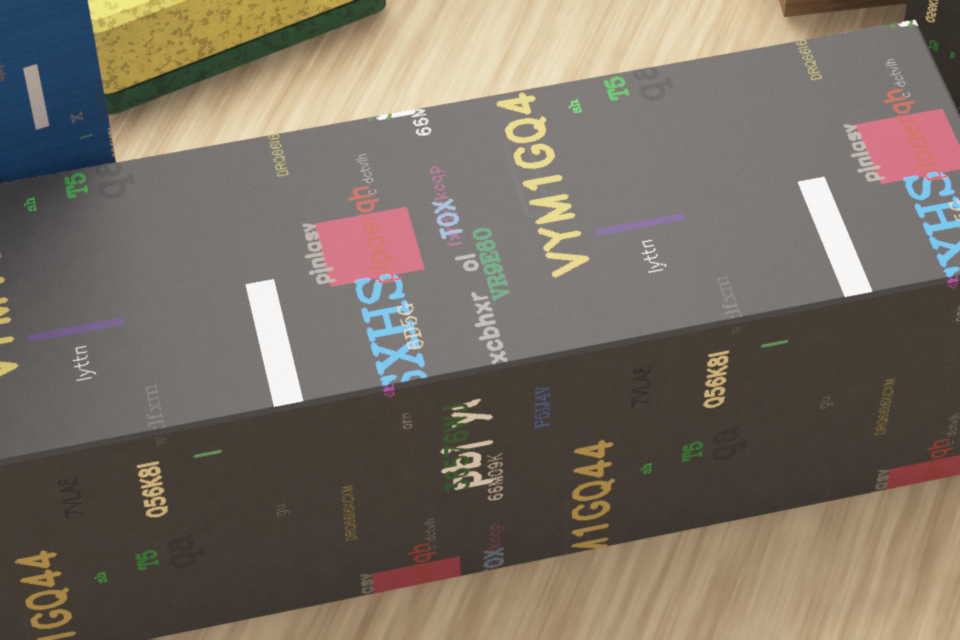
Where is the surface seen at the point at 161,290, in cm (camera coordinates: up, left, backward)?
(0.5, 5.9, -49.2)

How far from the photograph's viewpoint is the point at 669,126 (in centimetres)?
51.6

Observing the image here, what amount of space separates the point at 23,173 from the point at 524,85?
14.2 cm

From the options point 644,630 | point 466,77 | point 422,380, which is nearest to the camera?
point 422,380

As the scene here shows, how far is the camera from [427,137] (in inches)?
20.25

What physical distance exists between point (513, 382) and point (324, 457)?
0.04 meters

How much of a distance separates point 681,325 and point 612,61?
0.15 m

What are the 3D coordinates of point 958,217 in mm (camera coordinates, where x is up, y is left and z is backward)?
(19, -90, -501)

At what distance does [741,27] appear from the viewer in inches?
24.62

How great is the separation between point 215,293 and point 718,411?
9.8 centimetres

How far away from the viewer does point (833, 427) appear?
521mm

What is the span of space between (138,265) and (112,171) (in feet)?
0.08

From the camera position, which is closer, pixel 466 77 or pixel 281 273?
pixel 281 273

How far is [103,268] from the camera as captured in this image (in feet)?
1.62

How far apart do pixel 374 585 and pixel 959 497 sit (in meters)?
0.12

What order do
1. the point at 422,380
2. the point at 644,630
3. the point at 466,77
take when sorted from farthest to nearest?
the point at 466,77
the point at 644,630
the point at 422,380

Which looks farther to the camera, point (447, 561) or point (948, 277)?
point (447, 561)

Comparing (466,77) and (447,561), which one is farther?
(466,77)

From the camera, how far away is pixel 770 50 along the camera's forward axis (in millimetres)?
528

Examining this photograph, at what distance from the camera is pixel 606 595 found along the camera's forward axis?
529 mm

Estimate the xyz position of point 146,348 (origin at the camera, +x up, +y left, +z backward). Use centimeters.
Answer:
(-0.5, 6.0, -48.3)

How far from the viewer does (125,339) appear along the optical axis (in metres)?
0.48

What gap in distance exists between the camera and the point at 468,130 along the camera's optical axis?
51.5 centimetres
